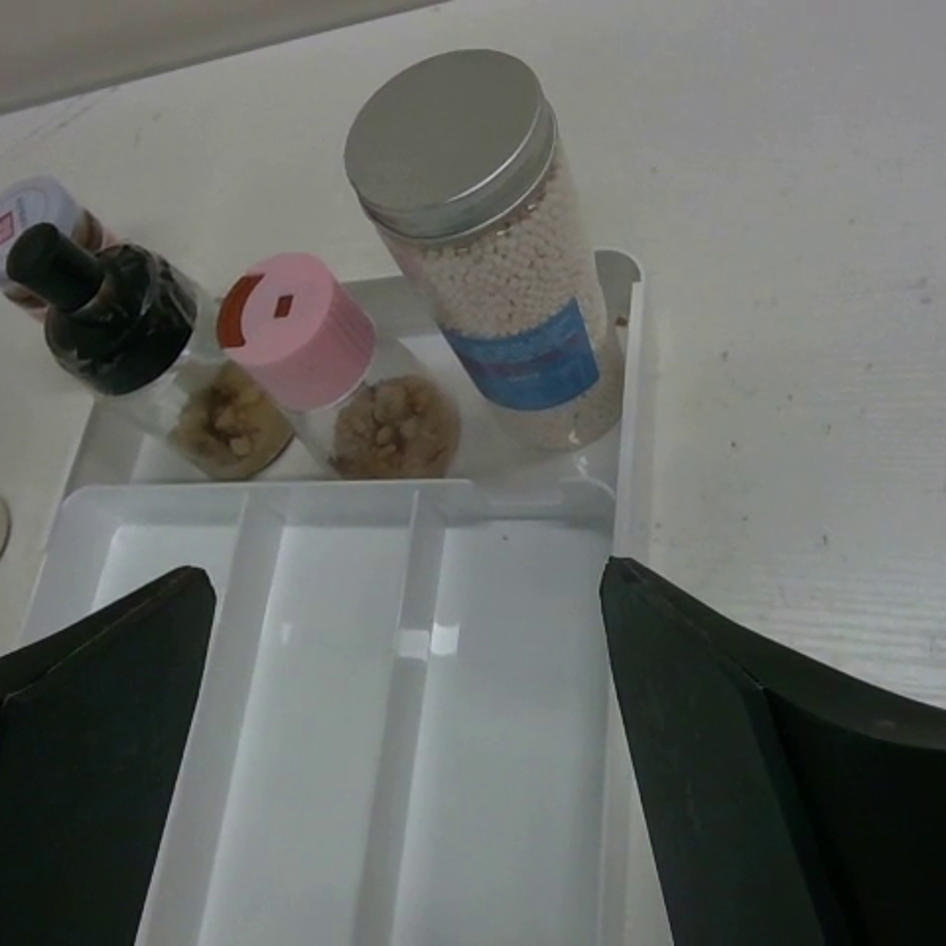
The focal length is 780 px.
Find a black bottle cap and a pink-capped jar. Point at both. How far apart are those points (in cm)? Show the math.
Black bottle cap: at (48, 265), depth: about 27.0 cm
Pink-capped jar: at (359, 399), depth: about 28.6 cm
Offset across the image: about 11.7 cm
Depth offset = 28.6 - 27.0 = 1.6 cm
Total distance = sqrt(offset across the image^2 + depth offset^2) = sqrt(11.7^2 + 1.6^2) = 11.8 cm
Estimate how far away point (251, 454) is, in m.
0.36
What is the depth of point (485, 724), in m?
0.29
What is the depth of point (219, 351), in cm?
32.3
